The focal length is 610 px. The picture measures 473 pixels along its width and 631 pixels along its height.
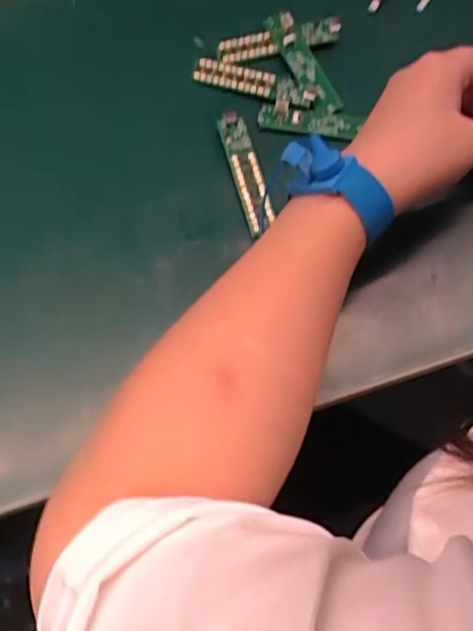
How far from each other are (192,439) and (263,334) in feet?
0.18

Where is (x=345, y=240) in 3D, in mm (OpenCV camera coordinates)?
(53, -36, 294)

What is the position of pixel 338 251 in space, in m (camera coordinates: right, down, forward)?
(0.050, -0.031, 0.293)

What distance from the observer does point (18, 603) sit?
1.599ft

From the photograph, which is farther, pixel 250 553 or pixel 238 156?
pixel 238 156

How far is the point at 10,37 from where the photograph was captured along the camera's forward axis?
442mm

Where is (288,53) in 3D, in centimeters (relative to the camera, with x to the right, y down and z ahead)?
(3.6, -17.6, 41.5)

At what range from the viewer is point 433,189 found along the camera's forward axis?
12.27 inches

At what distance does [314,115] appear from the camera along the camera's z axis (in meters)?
0.39

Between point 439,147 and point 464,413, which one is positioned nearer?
point 439,147

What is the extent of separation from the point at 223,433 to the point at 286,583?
113mm

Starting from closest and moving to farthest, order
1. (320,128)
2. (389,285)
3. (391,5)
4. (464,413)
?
(389,285)
(320,128)
(391,5)
(464,413)

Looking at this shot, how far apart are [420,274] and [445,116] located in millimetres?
90

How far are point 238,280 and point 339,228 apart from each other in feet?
0.18

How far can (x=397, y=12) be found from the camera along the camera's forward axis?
17.30 inches

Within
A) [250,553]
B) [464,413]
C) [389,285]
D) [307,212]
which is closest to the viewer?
[250,553]

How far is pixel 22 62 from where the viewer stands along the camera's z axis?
17.36 inches

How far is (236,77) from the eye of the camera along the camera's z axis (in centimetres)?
40.5

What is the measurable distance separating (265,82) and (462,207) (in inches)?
5.90

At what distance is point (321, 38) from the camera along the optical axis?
1.374 feet

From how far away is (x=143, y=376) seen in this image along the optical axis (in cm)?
27.3

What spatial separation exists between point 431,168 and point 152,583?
236mm

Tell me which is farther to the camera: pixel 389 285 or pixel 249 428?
pixel 389 285
